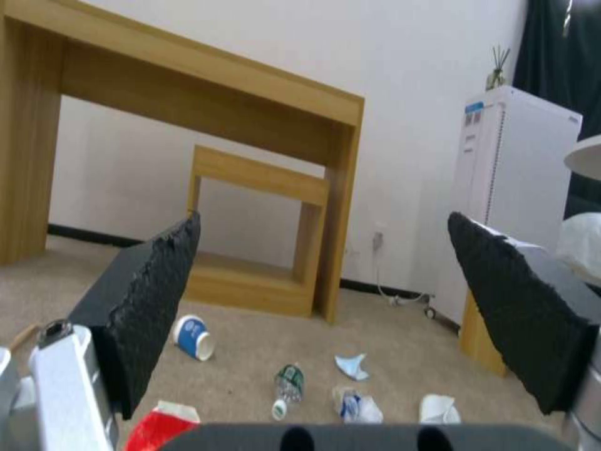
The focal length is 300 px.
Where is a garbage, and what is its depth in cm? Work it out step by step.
Position in the image: (288, 381)
Edge pixels: (275, 391), (302, 393)
Span in pixels = sqrt((302 - 275)**2 + (393 - 391)**2) = 27 px
Real span ~ 7.3 cm
Distance = focal length * real span / span in pixels = 300 * 7.3 / 27 = 81.1 cm
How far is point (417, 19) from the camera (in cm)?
213.9
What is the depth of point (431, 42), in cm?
217.9
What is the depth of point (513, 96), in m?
1.574
